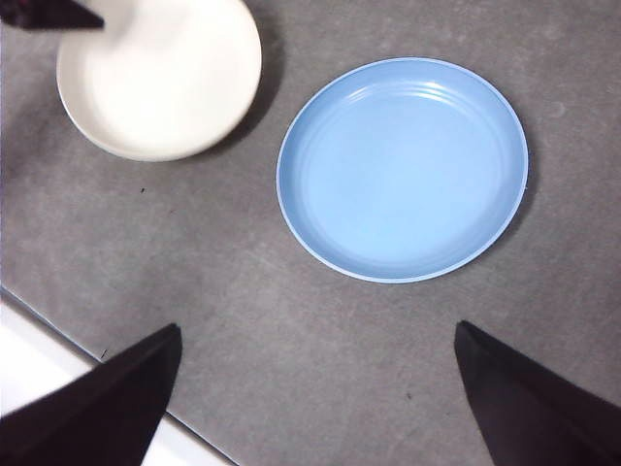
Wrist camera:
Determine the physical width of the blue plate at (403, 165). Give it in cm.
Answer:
Around 20.0 cm.
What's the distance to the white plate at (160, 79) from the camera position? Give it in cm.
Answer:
Around 47.0 cm.
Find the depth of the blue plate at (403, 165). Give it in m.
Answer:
Around 0.373 m.
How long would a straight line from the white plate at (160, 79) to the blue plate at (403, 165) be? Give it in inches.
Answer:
Around 11.0 in.
